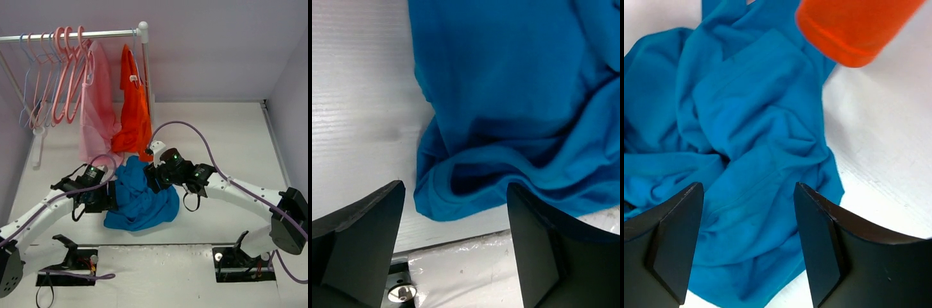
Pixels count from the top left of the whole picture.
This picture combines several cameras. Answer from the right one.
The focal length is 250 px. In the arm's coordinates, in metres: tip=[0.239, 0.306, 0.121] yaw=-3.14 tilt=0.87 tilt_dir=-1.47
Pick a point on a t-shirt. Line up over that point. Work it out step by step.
T-shirt: at (737, 115)
Spot straight below the gripper: (757, 178)
Offset right in the image ≈ -0.018 m
Offset up in the image ≈ 0.054 m
Image right, in the arm's axes = (cos(yaw), sin(yaw)) = (cos(-3.14), sin(-3.14)) = (-1.000, -0.002)
Image up, in the arm's axes = (-sin(yaw), cos(yaw)) = (0.002, -1.000)
Move = offset right × image right + offset up × image up = -0.018 × (-1.000, -0.002) + 0.054 × (0.002, -1.000) = (0.018, -0.054) m
Target = tip + move = (0.239, 0.306) + (0.018, -0.054) = (0.257, 0.252) m
Distance to move = √(0.018² + (-0.054)²) = 0.057 m
Lined up to begin with (within 0.02 m)? 0.057 ≥ 0.02, so no
